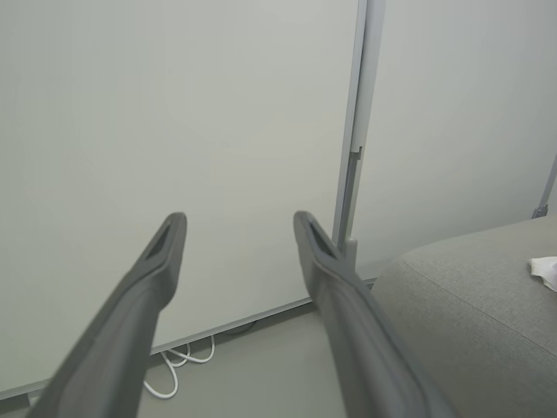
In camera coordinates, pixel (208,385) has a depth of 25.5 inches.
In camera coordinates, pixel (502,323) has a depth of 16.1 inches.
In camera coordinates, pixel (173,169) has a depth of 20.8 inches.
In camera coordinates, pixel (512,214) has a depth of 51.6 inches.
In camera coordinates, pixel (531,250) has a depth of 21.3 inches.
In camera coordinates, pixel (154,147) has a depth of 19.6 inches.
